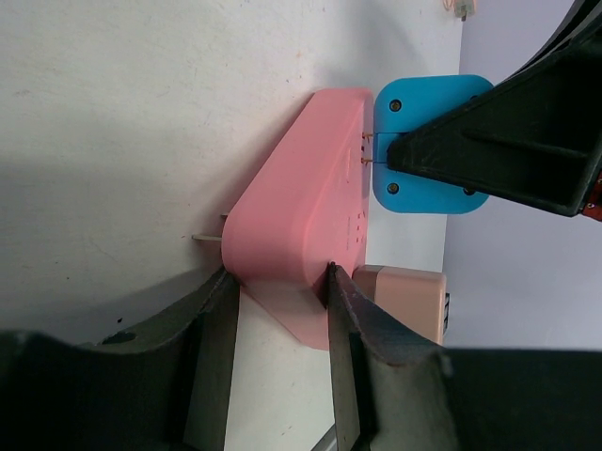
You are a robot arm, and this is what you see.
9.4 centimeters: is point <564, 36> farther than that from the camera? yes
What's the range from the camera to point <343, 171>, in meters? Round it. I'd say 0.15 meters.
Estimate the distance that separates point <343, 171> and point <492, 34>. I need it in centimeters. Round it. They're about 67 centimeters apart.
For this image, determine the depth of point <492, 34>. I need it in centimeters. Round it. The camera is 64 centimeters from point <492, 34>.
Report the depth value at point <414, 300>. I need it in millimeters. Maybe 178 millimeters.
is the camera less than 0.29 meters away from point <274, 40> yes
